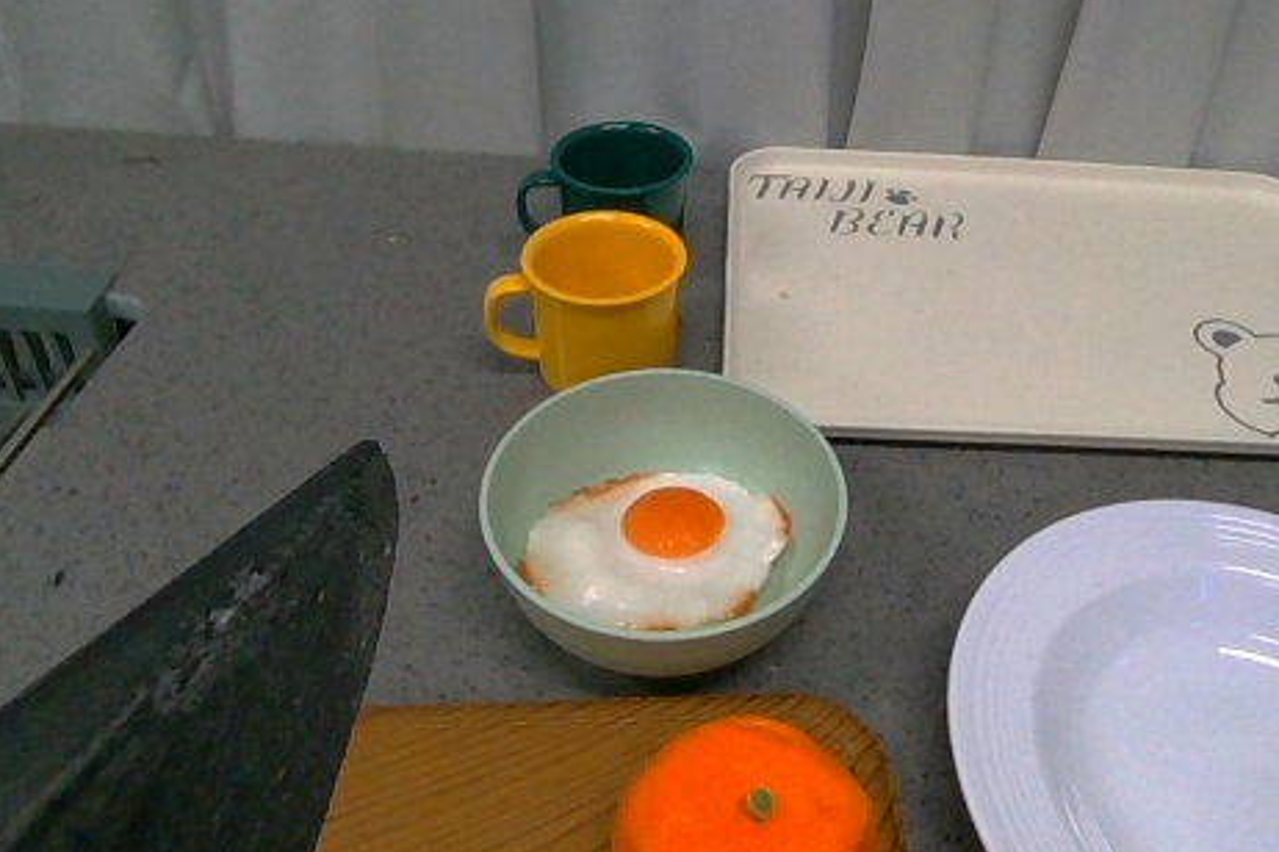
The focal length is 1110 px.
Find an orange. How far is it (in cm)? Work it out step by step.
Location: (743, 831)
Endpoints: (615, 821), (873, 821)
Size in pixels = 873 - 615 = 258 px
Real size ≈ 6.9 cm
Depth = focal length · real size / size in pixels = 1110 · 6.9 / 258 = 29.7 cm
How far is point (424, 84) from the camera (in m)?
0.709
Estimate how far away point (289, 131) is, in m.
0.736
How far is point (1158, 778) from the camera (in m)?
0.379
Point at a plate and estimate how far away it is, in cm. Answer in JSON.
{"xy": [917, 294], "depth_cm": 62.0}
